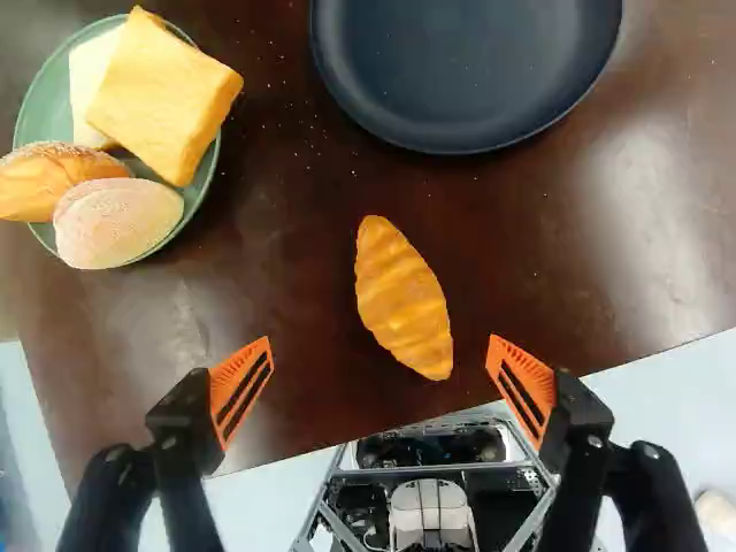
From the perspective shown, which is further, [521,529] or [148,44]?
[521,529]

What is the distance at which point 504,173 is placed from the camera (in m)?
0.235

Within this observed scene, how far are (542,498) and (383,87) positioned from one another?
78.2cm

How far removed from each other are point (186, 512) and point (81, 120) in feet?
1.248

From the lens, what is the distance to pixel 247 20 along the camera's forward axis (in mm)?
262

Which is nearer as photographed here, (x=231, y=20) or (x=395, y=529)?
(x=231, y=20)

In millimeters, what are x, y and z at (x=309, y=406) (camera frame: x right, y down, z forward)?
(-65, 112, 258)

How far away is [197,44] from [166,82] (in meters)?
0.090

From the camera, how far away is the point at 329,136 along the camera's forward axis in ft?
0.832

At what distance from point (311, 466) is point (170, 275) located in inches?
39.72

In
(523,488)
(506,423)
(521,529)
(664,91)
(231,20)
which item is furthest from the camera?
(506,423)

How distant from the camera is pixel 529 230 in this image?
0.232 m

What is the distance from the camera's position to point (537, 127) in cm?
21.5

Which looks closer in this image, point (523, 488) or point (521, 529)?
point (521, 529)

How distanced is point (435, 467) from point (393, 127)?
77.7 cm

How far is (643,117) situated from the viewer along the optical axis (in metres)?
0.219

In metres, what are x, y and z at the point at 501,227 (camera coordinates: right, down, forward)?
(0.106, -0.052, 0.235)

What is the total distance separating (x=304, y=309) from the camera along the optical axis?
0.846 ft

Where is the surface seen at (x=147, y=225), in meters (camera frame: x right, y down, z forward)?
(-0.200, -0.054, 0.233)

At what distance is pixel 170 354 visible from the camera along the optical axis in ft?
0.903

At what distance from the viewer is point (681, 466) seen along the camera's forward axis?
0.950m

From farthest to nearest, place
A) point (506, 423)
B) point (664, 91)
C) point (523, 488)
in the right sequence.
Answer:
point (506, 423), point (523, 488), point (664, 91)

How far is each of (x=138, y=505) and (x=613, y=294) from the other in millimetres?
323
